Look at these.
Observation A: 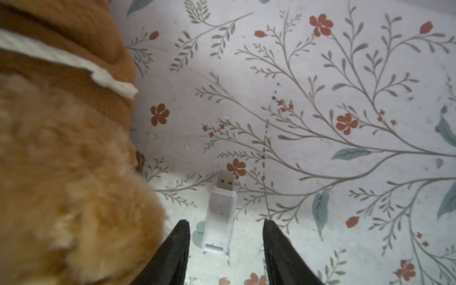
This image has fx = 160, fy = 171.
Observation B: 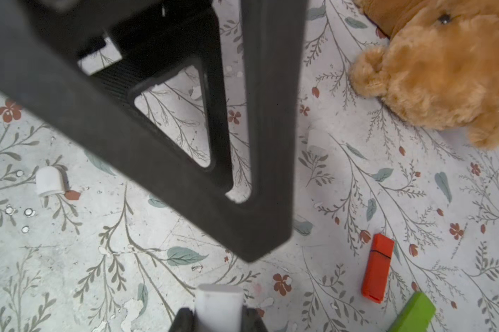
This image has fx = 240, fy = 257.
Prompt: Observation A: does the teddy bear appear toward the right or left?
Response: left

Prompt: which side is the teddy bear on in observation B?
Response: right

